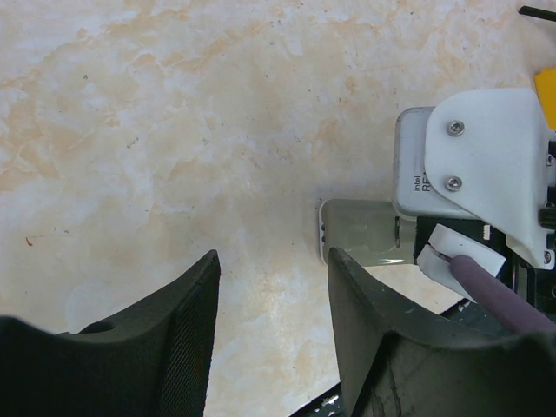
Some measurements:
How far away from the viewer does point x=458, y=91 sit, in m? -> Approx. 0.363 metres
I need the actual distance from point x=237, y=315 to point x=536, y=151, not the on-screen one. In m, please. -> Approx. 0.185 metres
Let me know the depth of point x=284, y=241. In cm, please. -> Approx. 26.2 centimetres
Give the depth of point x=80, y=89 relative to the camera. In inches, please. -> Approx. 8.3 inches
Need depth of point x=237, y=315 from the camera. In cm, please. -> Approx. 24.2 centimetres
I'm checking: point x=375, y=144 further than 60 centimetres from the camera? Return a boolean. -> False
